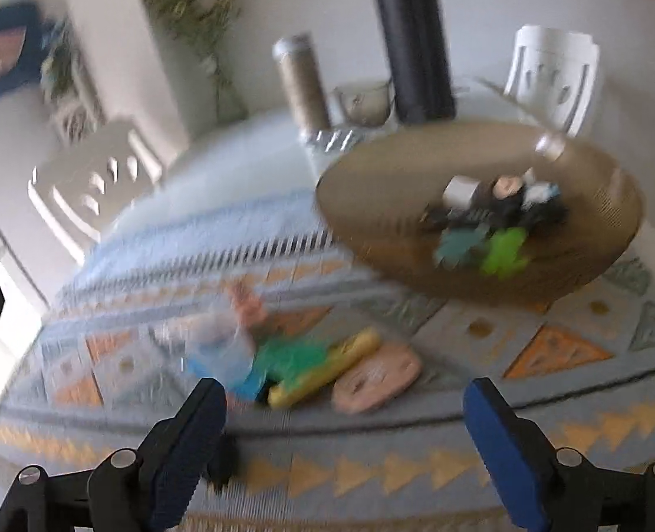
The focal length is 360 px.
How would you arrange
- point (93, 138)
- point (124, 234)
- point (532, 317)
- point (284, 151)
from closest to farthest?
point (532, 317) < point (124, 234) < point (284, 151) < point (93, 138)

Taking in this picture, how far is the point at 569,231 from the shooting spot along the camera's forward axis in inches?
10.25

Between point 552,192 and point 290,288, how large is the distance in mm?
252

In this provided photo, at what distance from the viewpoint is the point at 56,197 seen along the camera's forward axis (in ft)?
1.984

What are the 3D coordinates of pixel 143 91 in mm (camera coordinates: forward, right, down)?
(805, -495, -474)

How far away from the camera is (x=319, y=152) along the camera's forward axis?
0.572 meters

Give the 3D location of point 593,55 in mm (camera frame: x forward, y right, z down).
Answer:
(429, 459, -384)

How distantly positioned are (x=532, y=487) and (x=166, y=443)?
0.085 m

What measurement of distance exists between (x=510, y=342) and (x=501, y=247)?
0.224 feet

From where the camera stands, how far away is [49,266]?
936 mm

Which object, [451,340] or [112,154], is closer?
[451,340]

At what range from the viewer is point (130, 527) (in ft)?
0.155

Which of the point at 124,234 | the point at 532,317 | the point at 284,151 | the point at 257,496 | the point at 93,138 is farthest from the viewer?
the point at 93,138

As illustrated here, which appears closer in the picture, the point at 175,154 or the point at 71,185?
the point at 71,185

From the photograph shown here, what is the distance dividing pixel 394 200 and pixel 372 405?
209mm

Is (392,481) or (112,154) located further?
(112,154)

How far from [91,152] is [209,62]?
0.397m

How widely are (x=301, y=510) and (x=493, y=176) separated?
34.6cm

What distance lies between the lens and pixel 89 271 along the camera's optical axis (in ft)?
1.504

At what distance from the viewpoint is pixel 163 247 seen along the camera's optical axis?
1.461 ft

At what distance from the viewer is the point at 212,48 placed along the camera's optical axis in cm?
83.7

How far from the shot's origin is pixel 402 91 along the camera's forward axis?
551 millimetres

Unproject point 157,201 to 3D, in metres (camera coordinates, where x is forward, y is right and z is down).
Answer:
(0.599, -0.307, -0.120)
